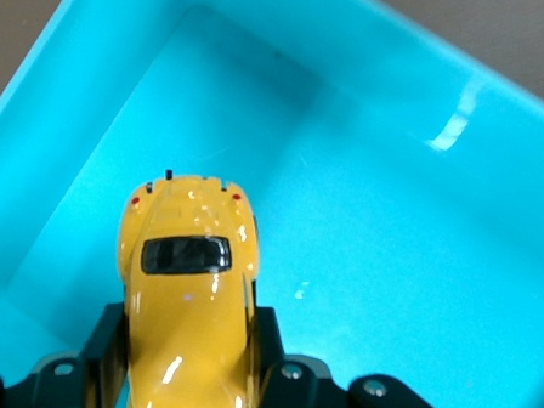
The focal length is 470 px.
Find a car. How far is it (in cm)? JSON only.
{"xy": [187, 236], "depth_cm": 14.4}
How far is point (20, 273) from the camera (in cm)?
28.9
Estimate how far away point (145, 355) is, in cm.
13.6
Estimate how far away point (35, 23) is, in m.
0.297
